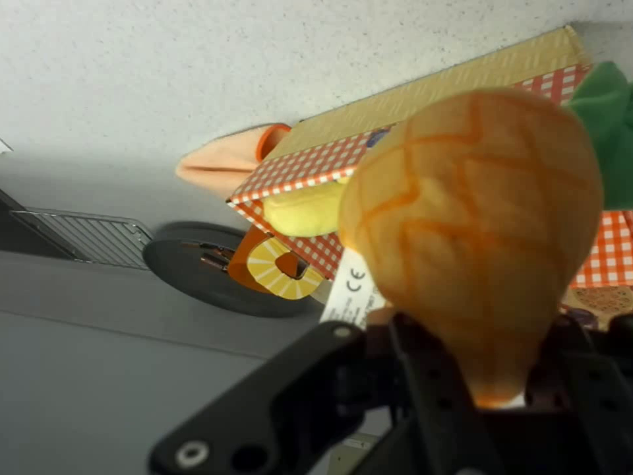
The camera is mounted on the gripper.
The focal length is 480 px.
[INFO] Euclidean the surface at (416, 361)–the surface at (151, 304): 830 mm
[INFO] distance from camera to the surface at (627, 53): 288 mm
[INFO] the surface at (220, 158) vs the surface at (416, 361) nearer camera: the surface at (416, 361)
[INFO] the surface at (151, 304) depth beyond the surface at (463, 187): 748 mm
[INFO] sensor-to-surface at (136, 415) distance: 785 mm
